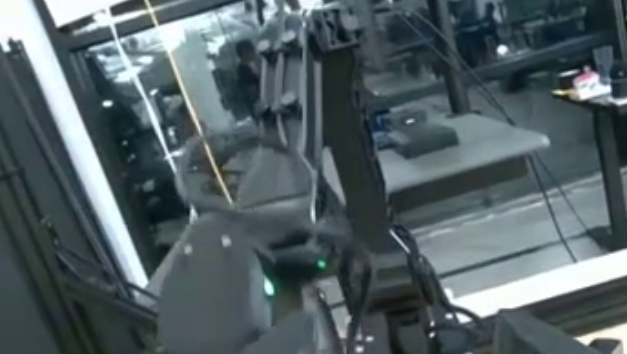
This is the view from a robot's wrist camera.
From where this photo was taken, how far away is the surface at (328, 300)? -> It's 30.9 centimeters away.
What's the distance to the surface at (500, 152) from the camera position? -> Approximately 102.5 centimeters.
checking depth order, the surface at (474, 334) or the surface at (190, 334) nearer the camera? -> The surface at (190, 334) is the nearer one.
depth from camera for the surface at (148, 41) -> The depth is 372.9 centimeters.
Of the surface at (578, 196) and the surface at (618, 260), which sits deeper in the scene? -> I'd go with the surface at (578, 196).
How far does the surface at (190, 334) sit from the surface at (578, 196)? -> Estimated: 356.3 centimeters.
